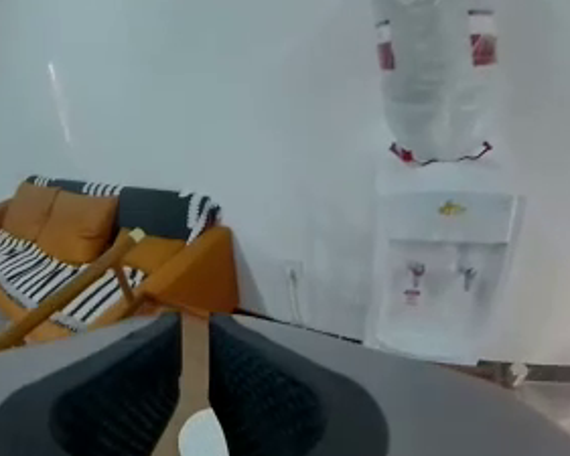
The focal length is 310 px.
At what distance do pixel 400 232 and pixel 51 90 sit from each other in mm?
1711

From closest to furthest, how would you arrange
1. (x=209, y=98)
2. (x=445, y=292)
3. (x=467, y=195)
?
(x=467, y=195) → (x=445, y=292) → (x=209, y=98)

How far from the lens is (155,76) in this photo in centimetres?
98.2

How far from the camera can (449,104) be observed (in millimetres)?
555

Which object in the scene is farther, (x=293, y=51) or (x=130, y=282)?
(x=130, y=282)

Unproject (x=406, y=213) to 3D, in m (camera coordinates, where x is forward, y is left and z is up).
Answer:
(0.628, -0.243, 0.023)

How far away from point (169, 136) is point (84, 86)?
0.560 meters

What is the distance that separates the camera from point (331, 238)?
42.03 inches

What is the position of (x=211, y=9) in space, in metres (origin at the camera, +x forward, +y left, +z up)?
(0.800, 0.199, 0.697)

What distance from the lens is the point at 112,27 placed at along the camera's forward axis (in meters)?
0.921

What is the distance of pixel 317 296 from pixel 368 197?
0.449 meters

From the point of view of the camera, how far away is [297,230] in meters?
1.098

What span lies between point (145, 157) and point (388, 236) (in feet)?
3.313

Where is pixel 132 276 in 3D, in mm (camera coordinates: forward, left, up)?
(1120, 586, -213)

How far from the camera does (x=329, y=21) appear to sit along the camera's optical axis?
2.426 feet

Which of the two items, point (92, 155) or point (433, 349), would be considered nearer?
point (433, 349)

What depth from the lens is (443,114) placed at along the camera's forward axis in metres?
0.572

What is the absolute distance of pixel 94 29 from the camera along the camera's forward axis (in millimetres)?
945

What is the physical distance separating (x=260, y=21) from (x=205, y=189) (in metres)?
0.648

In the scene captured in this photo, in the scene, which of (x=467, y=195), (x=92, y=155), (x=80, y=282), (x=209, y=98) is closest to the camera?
(x=80, y=282)

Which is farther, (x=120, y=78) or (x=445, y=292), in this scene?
(x=120, y=78)

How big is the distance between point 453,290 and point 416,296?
8.4 centimetres

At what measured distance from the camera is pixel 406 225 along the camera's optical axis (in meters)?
0.640
